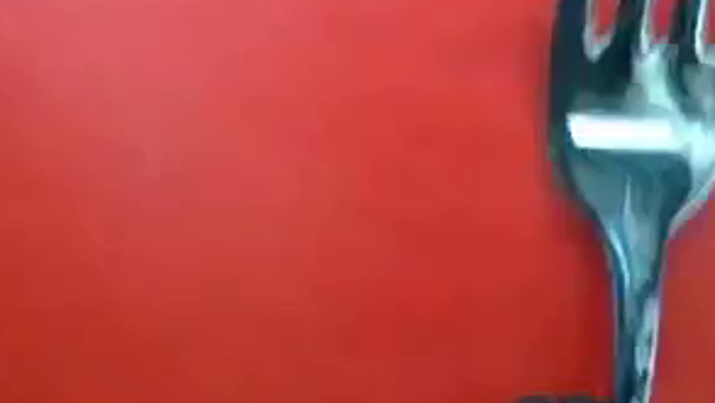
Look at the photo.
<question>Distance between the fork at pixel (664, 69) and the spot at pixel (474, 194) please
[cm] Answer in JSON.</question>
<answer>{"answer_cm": 2.9}</answer>
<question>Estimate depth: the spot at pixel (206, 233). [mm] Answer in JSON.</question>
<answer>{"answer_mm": 108}</answer>
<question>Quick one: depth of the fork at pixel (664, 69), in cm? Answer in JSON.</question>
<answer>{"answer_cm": 9.7}</answer>
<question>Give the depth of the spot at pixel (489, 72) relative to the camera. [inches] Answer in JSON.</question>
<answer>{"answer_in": 4.0}</answer>
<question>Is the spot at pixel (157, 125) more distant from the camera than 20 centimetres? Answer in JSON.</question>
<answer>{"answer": false}</answer>
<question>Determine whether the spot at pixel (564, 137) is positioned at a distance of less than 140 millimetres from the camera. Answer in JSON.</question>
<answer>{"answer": true}</answer>
